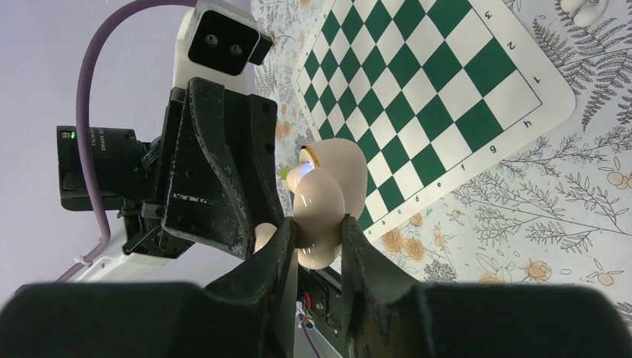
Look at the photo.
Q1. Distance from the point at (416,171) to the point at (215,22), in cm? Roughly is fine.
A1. 27 cm.

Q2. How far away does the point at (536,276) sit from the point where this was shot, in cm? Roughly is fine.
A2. 28 cm.

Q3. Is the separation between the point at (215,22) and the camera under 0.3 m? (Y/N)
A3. Y.

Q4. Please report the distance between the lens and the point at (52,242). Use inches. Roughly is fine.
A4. 28 in.

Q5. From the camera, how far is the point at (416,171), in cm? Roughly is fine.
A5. 38 cm.

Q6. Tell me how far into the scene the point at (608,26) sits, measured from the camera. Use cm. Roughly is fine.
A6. 22 cm.

